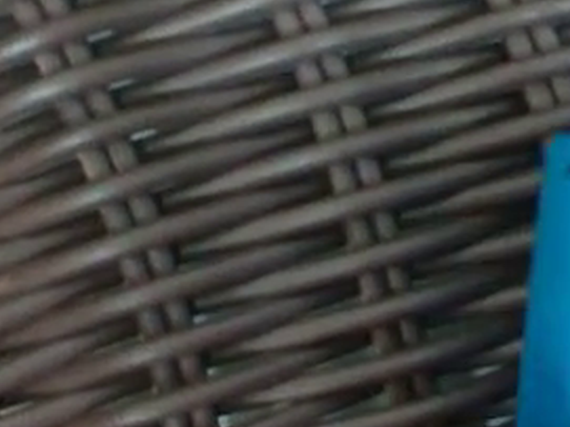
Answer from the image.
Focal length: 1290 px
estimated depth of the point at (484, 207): 0.133 m
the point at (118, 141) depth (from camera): 0.130 m
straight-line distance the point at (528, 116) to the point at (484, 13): 0.012 m
